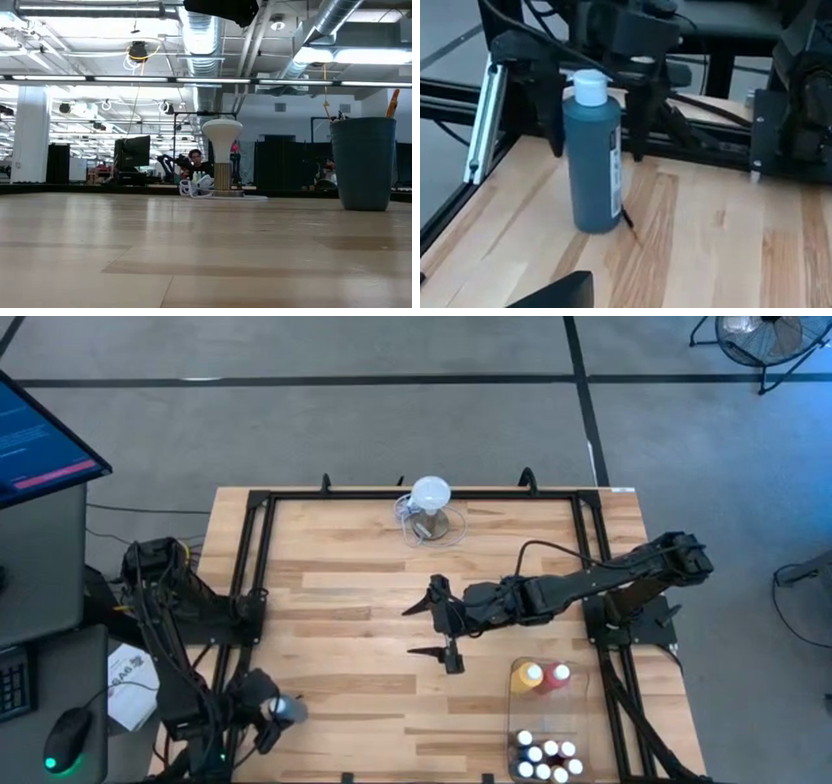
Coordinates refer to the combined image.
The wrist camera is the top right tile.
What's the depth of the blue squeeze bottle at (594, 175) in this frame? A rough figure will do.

Looks like 41cm.

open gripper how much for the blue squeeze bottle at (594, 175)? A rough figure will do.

5cm, roughly.

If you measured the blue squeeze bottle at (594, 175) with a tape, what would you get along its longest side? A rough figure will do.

Around 16cm long.

